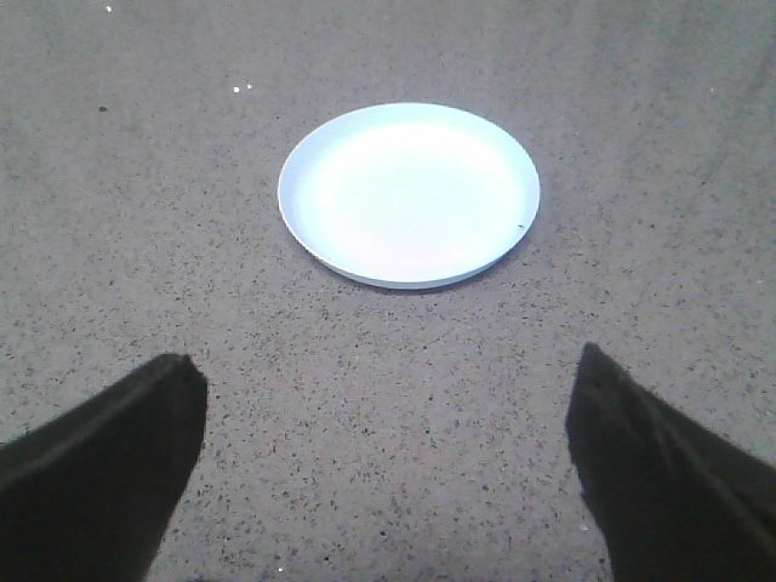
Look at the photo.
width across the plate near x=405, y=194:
18 cm
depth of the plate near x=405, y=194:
44 cm
